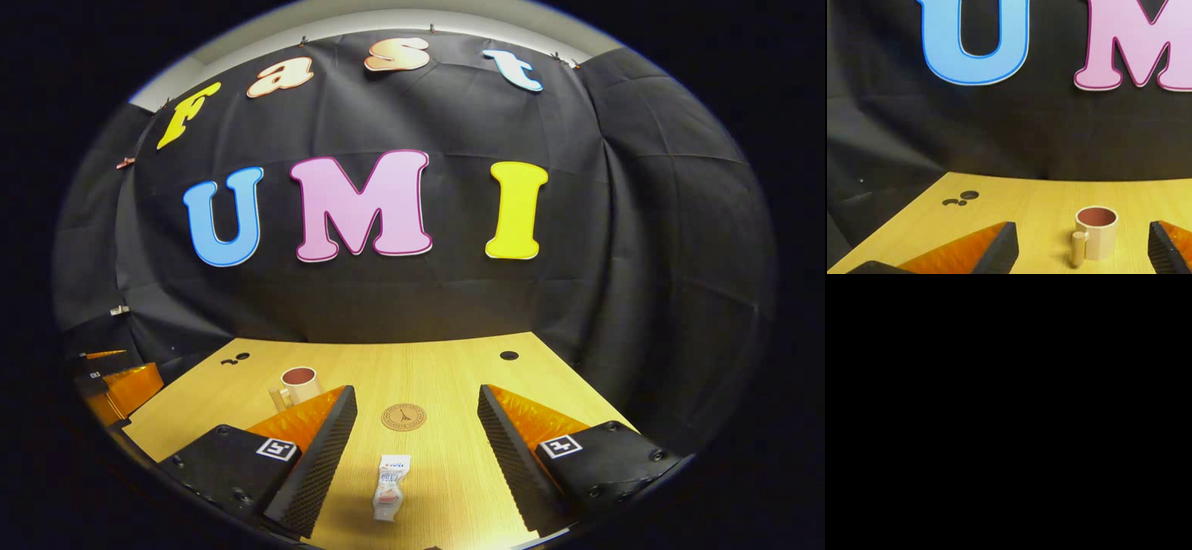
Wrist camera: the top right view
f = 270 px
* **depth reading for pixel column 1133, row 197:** 0.639 metres
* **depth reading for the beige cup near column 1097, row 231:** 0.415 metres
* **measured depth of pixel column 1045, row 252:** 0.486 metres
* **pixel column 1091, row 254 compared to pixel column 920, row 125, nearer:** pixel column 1091, row 254
